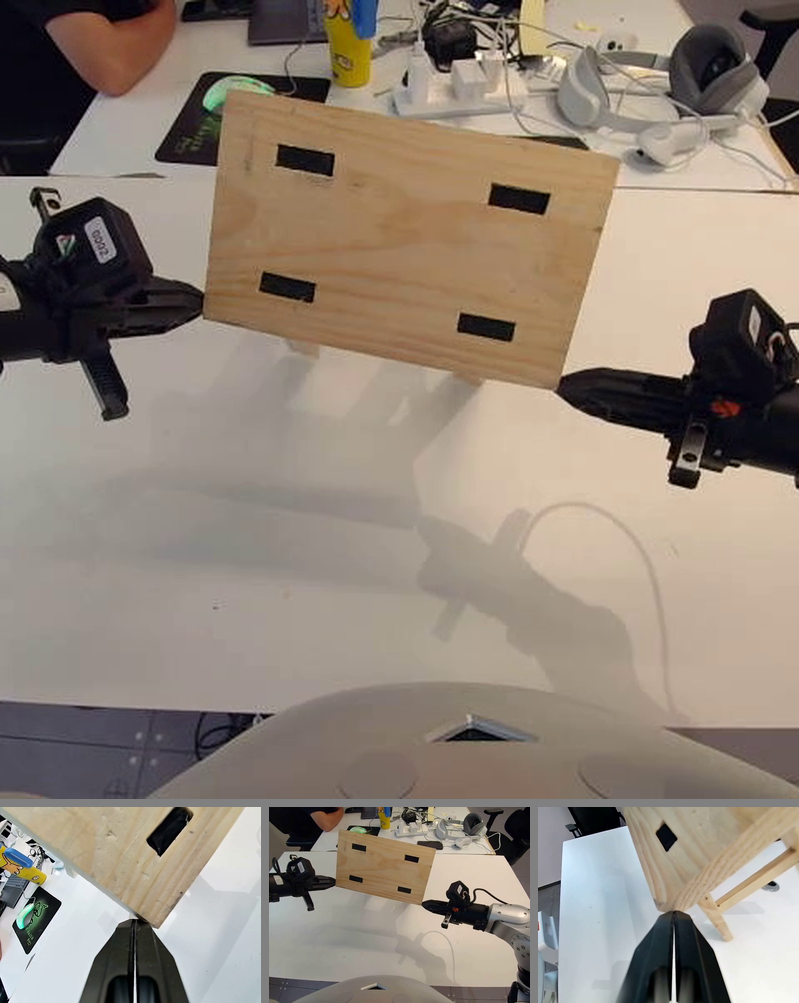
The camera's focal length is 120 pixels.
the leg @ <717, 917> / the point at <769, 814> distance (millimetres): 149
camera proximity the leg @ <717, 917> vs the point at <778, 896>: leg @ <717, 917>
the point at <595, 954> distance to camera (millimetres): 262
dist the point at <619, 972> to the point at <609, 879> (millimetres): 307
the point at <662, 816> z-depth (millimetres): 117
measured depth of the point at <619, 972> (millimetres): 240
viewer distance to the point at <770, 916> (millimetres): 305
the point at <769, 814> distance from lens (millimetres): 69
